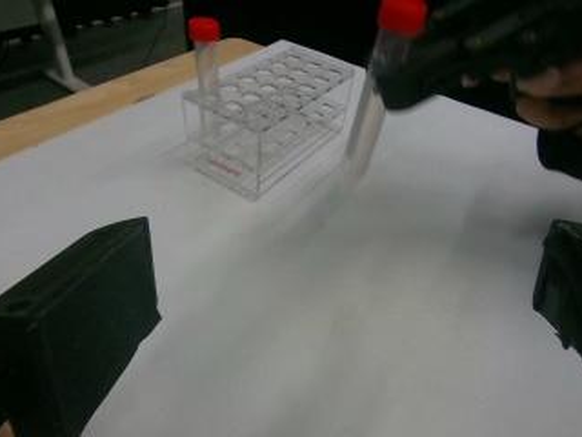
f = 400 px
Query: How far is the surface at (264, 283) from where the picture was taken?
Result: Measured from the camera, the surface at (264, 283) is 284 mm away.
Query: How far is the surface at (321, 359) from where the picture was taken?
Result: Measured from the camera, the surface at (321, 359) is 244 mm away.
Query: How far is the surface at (77, 335) from where the picture was taken?
Result: Measured from the camera, the surface at (77, 335) is 65 mm away.
